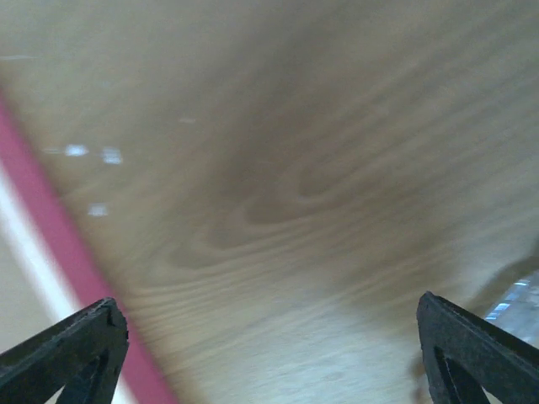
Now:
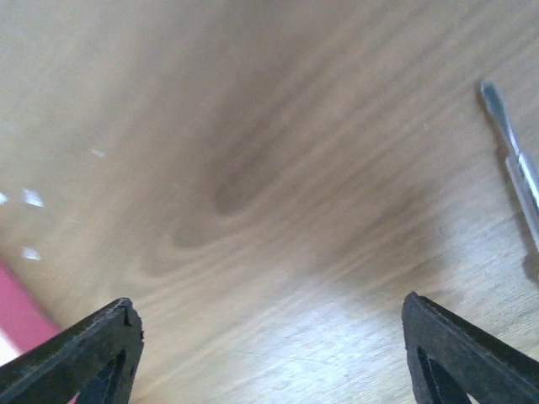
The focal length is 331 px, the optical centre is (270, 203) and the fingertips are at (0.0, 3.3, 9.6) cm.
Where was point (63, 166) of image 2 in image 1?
[152, 129]
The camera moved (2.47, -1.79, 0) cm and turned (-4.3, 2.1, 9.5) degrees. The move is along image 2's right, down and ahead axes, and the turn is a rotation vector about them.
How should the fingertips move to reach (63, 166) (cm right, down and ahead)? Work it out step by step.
Match in image 1: (152, 129)
Lens distortion: small
Without the rotation = (152, 129) rotated by (4.3, -2.1, -9.5) degrees = (123, 124)
Shift in x = 123 - 63 = 60 px
Pixels from centre = 123 - 270 = -147 px
Depth = (focal length · move right - pixels from centre · move ahead) / shift = (331 · 2.47 - (-147) · 0) / 60 = (817.57 - 0) / 60 = 817.57 / 60 = 13.6 cm
Right of the camera = (x - centre x) · depth / focal length = (63 - 270) · 13.6 / 331 = -8.5 cm
Down from the camera = (y - centre y) · depth / focal length = (166 - 203) · 13.6 / 331 = -1.5 cm
From the fingertips = (right, down, depth) - fingertips = (-8.5, -1.5, 13.6) - (0.0, 3.3, 9.6) = (-8.5, -4.8, 4.0) cm
Would closing now pinch that exact spot? no
